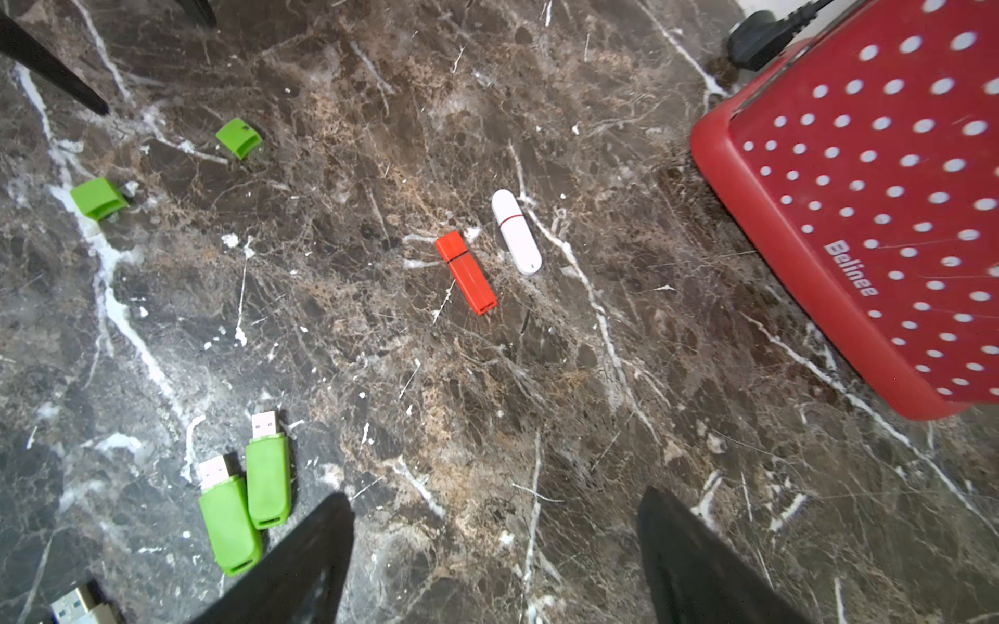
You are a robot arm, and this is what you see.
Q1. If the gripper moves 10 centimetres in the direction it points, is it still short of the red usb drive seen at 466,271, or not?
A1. yes

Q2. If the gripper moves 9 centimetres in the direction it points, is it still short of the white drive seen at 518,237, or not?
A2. yes

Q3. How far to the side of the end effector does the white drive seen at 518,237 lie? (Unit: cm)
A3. 1.2 centimetres right

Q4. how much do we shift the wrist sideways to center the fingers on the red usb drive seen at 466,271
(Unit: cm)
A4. 2.3 centimetres left

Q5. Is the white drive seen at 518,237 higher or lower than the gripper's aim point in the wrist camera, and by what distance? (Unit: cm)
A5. 2.2 centimetres up

